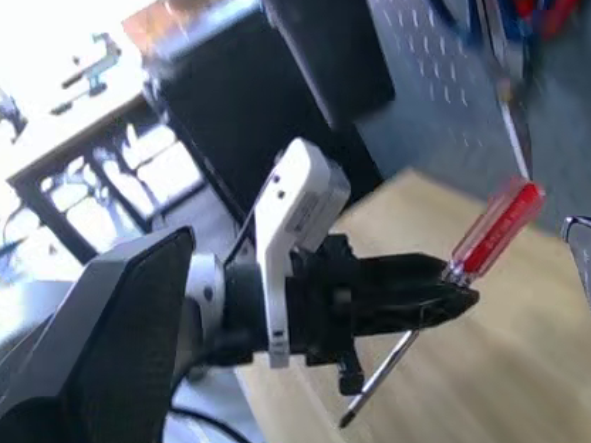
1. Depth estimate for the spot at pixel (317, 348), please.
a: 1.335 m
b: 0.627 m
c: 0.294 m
c
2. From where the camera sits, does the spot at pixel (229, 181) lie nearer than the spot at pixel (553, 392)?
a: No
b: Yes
a
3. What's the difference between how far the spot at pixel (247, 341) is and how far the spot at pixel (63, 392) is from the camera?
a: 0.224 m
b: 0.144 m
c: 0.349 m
a
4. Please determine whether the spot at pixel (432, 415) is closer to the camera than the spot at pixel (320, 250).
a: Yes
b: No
b
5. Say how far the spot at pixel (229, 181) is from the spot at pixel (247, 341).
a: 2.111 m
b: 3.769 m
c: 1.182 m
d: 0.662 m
d
